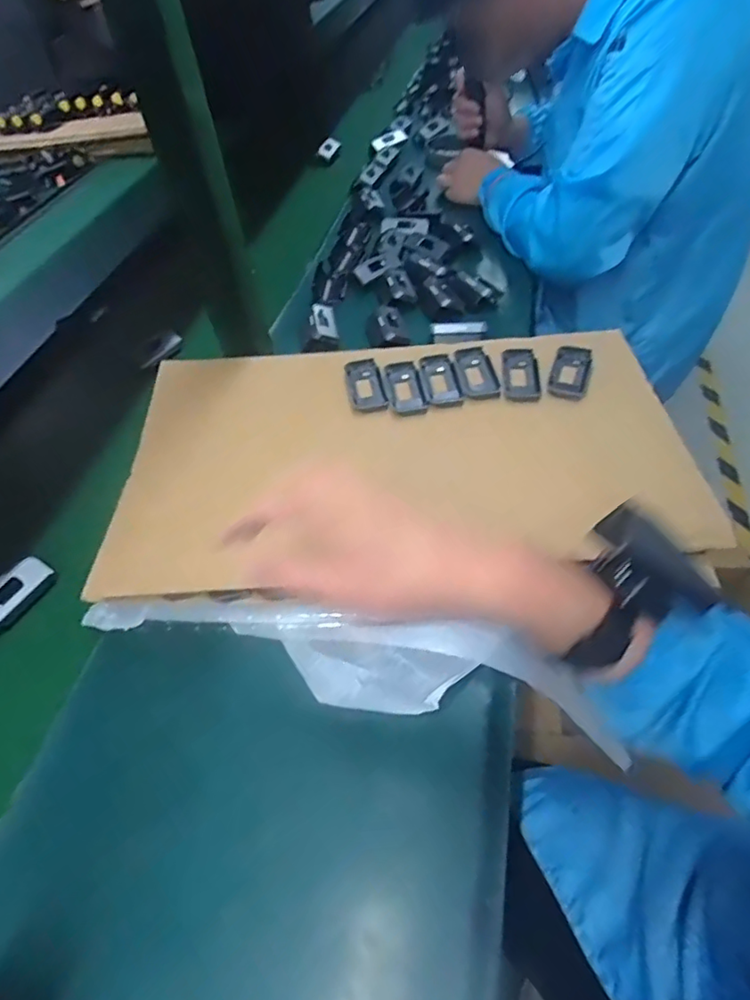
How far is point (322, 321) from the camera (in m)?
0.730
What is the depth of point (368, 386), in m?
0.589
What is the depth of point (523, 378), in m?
0.583
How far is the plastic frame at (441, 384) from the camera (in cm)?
59.2
